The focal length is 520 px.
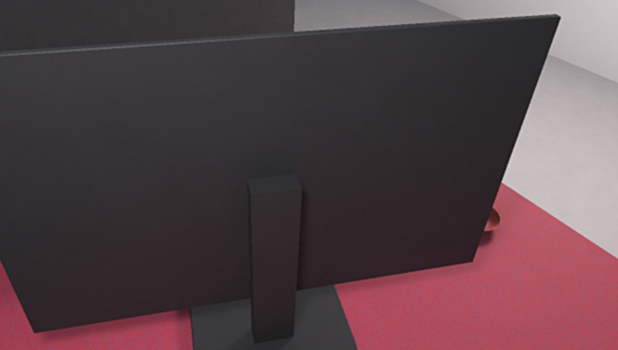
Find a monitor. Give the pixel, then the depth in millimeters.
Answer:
[224, 166], 545 millimeters

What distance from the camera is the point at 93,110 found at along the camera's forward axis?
0.467 m

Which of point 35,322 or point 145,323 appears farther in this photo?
point 145,323

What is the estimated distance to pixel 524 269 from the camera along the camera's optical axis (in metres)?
0.859

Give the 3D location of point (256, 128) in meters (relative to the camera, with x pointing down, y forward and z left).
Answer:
(-0.047, 0.525, 0.053)

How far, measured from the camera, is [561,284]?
839mm

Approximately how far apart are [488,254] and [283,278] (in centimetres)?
40.6

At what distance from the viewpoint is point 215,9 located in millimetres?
1287

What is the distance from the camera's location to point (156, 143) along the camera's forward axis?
506 mm

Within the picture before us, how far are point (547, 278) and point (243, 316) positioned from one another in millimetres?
486

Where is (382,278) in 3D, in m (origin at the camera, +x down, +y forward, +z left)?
(0.163, 0.827, -0.115)

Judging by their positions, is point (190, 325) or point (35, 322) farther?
point (190, 325)

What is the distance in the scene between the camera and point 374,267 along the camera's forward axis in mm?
715

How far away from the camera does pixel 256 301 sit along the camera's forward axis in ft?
2.149

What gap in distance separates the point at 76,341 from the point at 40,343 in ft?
0.157

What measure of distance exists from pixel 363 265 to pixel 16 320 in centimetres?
49.8

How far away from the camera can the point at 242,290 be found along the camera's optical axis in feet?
2.218
